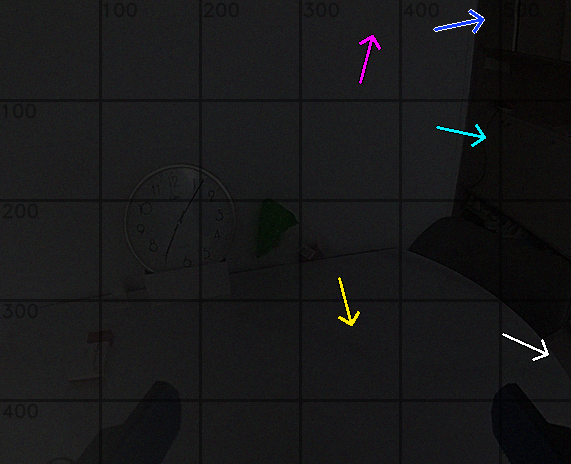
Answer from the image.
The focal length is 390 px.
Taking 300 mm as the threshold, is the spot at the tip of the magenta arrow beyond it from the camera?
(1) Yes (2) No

(1)

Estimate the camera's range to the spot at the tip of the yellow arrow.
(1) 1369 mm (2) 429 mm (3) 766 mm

(3)

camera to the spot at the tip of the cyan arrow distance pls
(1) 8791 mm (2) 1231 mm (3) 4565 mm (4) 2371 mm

(4)

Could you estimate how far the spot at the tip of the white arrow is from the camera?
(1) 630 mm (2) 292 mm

(1)

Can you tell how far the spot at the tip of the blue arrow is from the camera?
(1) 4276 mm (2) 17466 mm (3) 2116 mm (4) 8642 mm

(3)

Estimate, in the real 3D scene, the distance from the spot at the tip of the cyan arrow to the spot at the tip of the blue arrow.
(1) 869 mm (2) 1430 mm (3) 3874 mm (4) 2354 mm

(1)

